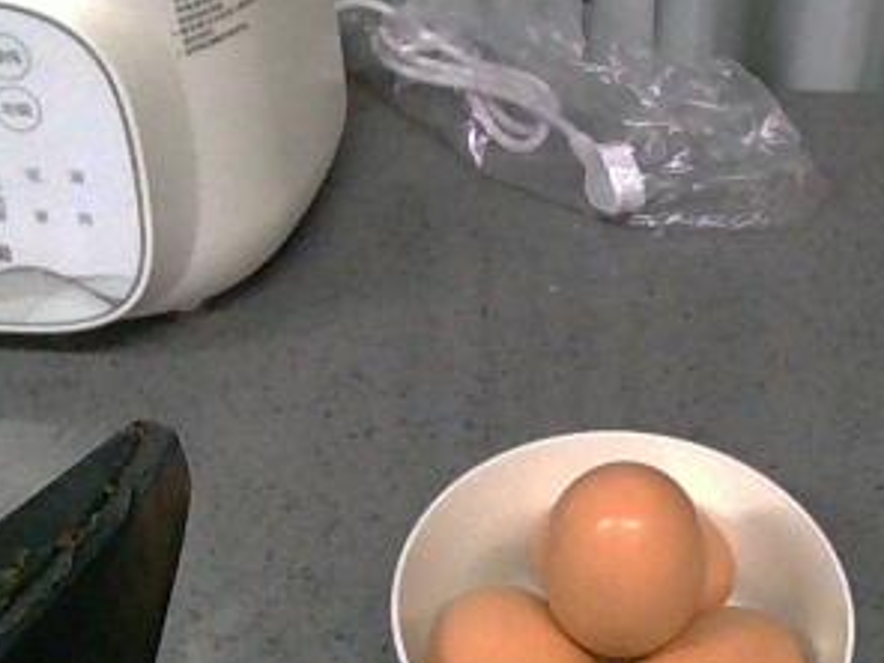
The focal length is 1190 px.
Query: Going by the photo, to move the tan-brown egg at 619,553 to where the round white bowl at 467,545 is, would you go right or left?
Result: left
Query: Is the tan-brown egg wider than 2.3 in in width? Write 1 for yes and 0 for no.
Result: 0
